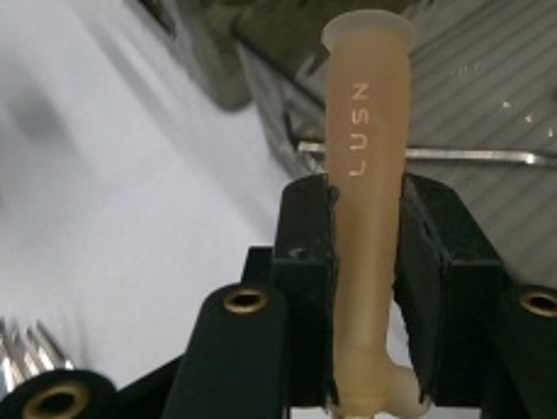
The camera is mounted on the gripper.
- Give me the range from the camera to the metal spoon at <524, 152>.
- around 0.232 m
- How far away does the surface at <453, 52> sit from the point where this was shot?
- around 0.277 m
- Depth to the pale tan handle at <368, 166>, please.
- around 0.084 m
- Camera distance of the surface at <463, 66>?
- around 0.270 m
- Tell me: the surface at <356, 181> or the surface at <538, 42>, which is nearer the camera?
- the surface at <356, 181>
